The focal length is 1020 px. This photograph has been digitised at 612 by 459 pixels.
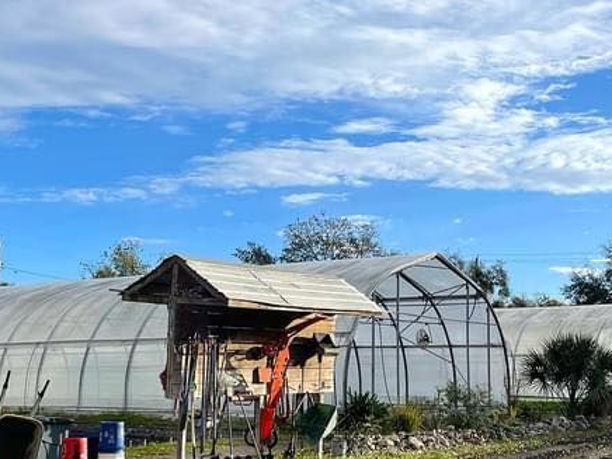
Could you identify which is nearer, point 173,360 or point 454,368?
point 173,360

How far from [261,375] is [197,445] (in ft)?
5.18

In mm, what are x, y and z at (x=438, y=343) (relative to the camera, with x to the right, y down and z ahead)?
(3634, 3117, 27827)

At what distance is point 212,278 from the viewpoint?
51.6ft

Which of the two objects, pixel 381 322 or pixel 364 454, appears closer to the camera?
pixel 364 454

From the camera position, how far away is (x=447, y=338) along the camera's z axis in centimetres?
2782

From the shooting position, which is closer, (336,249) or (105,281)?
(105,281)

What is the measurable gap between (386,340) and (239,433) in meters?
7.21

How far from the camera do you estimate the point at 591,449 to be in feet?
68.4

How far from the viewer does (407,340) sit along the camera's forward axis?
27349 mm

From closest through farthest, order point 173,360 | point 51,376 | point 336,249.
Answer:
point 173,360, point 51,376, point 336,249

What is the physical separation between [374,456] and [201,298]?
397cm

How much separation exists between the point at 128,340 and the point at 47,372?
9.38 ft

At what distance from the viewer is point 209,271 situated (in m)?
16.0

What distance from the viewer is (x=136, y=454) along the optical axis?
18067 millimetres

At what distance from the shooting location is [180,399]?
1614 cm

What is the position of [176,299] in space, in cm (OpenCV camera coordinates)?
(-199, 108, 1580)

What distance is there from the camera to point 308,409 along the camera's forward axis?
18.0 m

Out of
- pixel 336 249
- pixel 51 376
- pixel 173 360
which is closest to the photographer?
pixel 173 360

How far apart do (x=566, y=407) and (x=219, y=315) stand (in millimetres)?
14628

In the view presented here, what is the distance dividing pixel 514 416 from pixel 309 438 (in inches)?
361

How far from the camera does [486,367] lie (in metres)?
28.4

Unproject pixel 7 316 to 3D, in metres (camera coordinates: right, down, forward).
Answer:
(-8.36, 2.46, 29.09)
